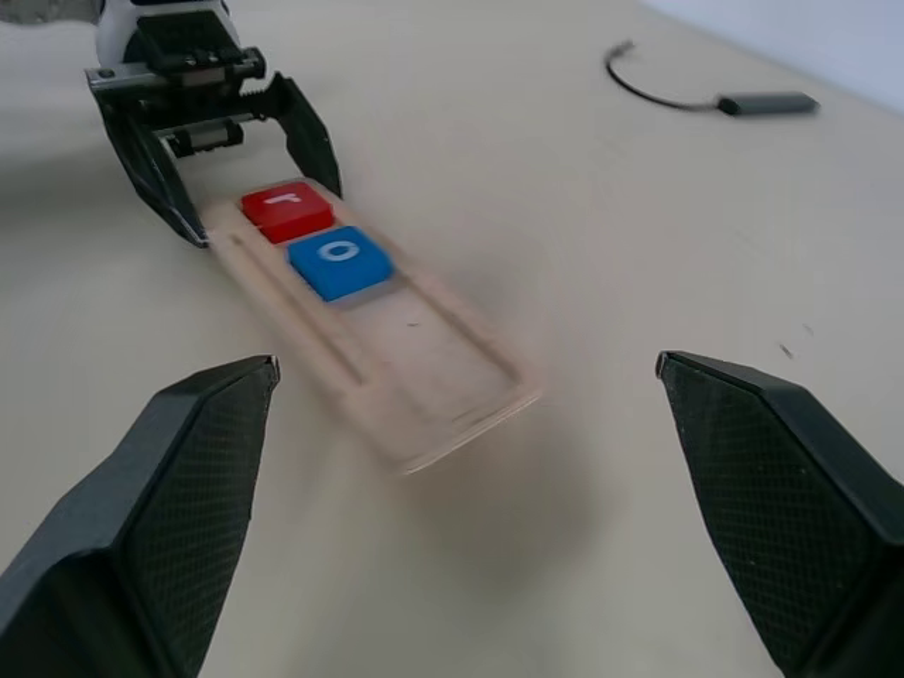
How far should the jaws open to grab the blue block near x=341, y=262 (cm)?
About 3.2cm.

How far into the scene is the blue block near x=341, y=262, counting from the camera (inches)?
The camera is 8.2in from the blue block near x=341, y=262.

